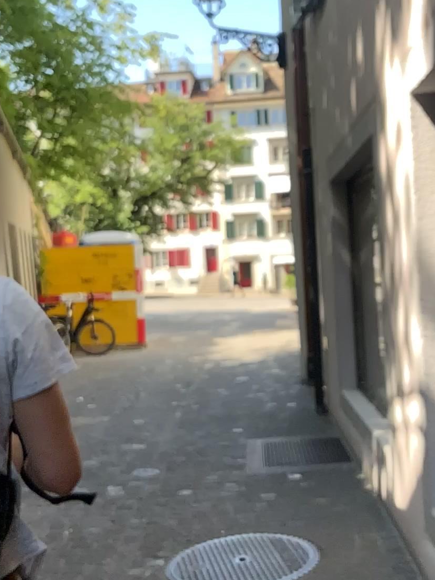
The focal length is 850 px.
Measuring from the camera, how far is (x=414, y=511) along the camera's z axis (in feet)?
12.7

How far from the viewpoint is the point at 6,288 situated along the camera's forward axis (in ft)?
4.72

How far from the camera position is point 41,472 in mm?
1395

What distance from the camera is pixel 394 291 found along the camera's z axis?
385 centimetres

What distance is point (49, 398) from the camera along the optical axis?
1426mm

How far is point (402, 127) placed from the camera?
355 cm

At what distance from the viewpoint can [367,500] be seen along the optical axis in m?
4.94

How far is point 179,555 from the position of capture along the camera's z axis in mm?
4186

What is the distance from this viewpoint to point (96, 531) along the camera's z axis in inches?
187
